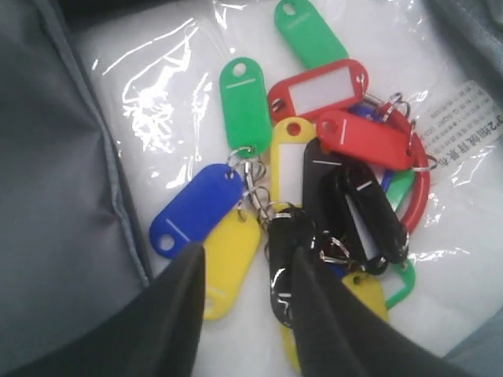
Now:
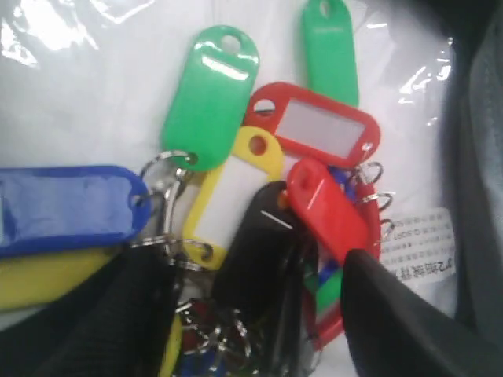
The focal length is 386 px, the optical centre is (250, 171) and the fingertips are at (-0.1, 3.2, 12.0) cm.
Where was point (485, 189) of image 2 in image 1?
[478, 49]
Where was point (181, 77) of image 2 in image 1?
[223, 107]
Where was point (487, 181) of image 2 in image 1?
[477, 41]
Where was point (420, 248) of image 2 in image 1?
[466, 122]
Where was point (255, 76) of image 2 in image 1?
[263, 80]
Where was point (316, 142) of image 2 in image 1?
[327, 100]
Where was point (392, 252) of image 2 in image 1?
[442, 137]
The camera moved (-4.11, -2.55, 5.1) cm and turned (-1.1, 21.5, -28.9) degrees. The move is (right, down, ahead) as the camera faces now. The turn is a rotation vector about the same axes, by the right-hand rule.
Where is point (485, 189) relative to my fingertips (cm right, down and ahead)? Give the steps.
Same point in image 1: (478, 49)
Lens distortion: small
With the camera's turn undone = (478, 49) rotated by (1.1, -21.5, 28.9) degrees = (343, 135)
Parallax in x = 343 - 485 = -142 px
Pixels from centre = 343 - 250 = 93 px
Depth = (focal length · move right - pixels from centre · move ahead) / parallax = (386 · (-4.11) - 93 · 5.1) / (-142) = (-1586.46 - 474.3) / (-142) = -2060.76 / (-142) = 14.5 cm
Right of the camera = (x - centre x) · depth / focal length = (485 - 250) · 14.5 / 386 = 8.8 cm
Down from the camera = (y - centre y) · depth / focal length = (189 - 171) · 14.5 / 386 = 0.7 cm
From the fingertips = (right, down, depth) - fingertips = (8.8, 0.7, 14.5) - (-0.1, 3.2, 12.0) = (8.9, -2.5, 2.5) cm
Would closing now pinch that exact spot? no
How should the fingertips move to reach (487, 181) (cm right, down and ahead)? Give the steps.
Same point in image 1: (477, 41)
Lens distortion: small
With the camera's turn undone = (477, 41) rotated by (1.1, -21.5, 28.9) degrees = (346, 128)
Parallax in x = 346 - 487 = -141 px
Pixels from centre = 346 - 250 = 96 px
Depth = (focal length · move right - pixels from centre · move ahead) / parallax = (386 · (-4.11) - 96 · 5.1) / (-141) = (-1586.46 - 489.6) / (-141) = -2076.06 / (-141) = 14.7 cm
Right of the camera = (x - centre x) · depth / focal length = (487 - 250) · 14.7 / 386 = 9.0 cm
Down from the camera = (y - centre y) · depth / focal length = (181 - 171) · 14.7 / 386 = 0.4 cm
From the fingertips = (right, down, depth) - fingertips = (9.0, 0.4, 14.7) - (-0.1, 3.2, 12.0) = (9.1, -2.8, 2.7) cm
Would closing now pinch that exact spot? no
